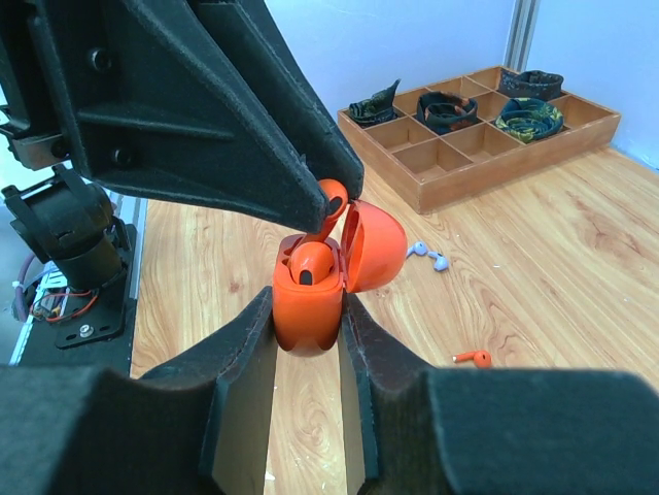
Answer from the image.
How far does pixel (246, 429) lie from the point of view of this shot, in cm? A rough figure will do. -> Roughly 8 cm.
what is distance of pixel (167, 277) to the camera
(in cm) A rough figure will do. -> Roughly 50 cm.
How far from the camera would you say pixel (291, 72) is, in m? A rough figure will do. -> Roughly 0.12 m.
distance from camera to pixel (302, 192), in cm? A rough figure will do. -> Roughly 11 cm.
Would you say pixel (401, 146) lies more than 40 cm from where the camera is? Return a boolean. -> True
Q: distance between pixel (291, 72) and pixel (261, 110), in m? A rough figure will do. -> Roughly 0.02 m.
